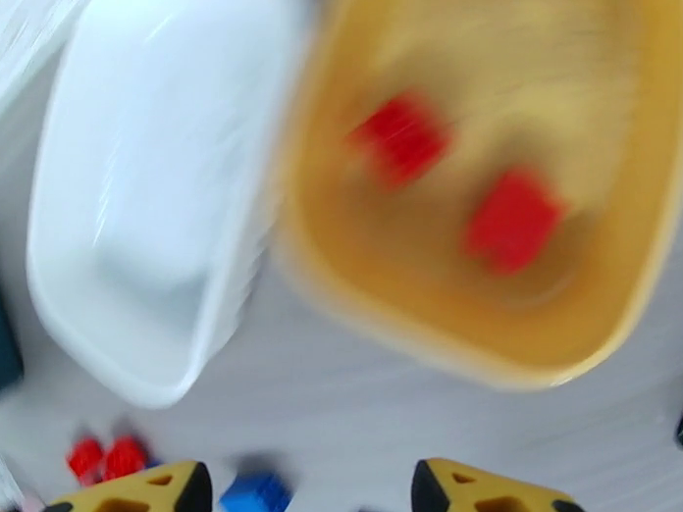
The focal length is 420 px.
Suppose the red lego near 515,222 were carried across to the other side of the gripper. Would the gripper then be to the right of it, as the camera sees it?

yes

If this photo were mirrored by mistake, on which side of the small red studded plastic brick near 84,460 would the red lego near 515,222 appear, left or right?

left

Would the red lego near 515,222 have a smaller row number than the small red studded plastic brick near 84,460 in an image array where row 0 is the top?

yes

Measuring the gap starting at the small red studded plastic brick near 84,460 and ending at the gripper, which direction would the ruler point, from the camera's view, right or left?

right

